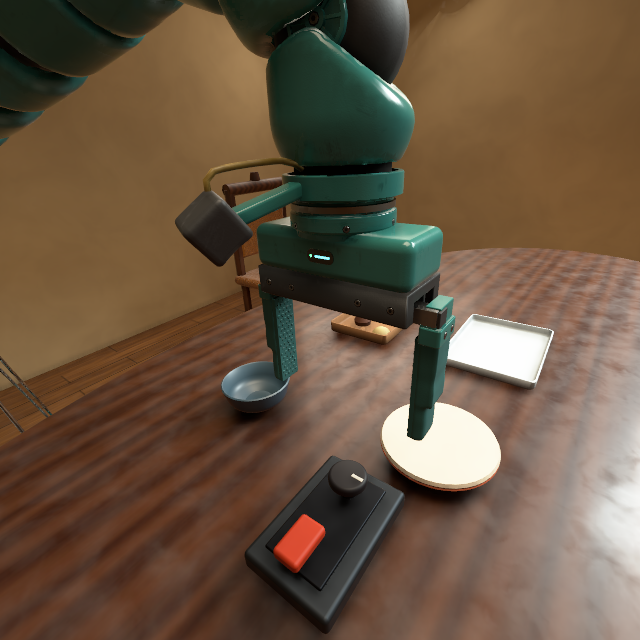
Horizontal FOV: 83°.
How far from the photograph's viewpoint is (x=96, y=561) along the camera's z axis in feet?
1.219

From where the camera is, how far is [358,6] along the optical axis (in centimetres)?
14.9

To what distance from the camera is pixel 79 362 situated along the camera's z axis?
2268 mm

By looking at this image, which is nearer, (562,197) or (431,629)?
(431,629)

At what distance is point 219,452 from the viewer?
19.61 inches

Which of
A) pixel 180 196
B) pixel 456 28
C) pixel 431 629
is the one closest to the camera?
pixel 431 629

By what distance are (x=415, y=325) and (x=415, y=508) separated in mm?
469

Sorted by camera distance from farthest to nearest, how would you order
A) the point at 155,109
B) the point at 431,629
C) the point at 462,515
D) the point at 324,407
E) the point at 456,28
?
the point at 456,28, the point at 155,109, the point at 324,407, the point at 462,515, the point at 431,629

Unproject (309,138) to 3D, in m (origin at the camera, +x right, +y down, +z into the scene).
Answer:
(-0.005, -0.086, 0.169)

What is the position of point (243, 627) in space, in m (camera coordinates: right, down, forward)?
(-0.067, 0.268, 0.312)

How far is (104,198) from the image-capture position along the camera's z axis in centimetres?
222.4

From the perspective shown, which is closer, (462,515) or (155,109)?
(462,515)

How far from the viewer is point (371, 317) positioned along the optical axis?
20.3 centimetres

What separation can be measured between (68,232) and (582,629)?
260.6 centimetres

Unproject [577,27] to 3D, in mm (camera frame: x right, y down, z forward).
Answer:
(1724, -1958, 2396)

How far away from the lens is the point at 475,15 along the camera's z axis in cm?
269.1

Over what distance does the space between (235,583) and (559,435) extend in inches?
17.54

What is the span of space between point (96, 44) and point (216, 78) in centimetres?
296.4

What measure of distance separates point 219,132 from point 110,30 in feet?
9.545

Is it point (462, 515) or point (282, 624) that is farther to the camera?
point (462, 515)

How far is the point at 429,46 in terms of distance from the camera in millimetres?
2942

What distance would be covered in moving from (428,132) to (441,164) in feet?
0.987

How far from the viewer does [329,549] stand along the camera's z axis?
13.14 inches
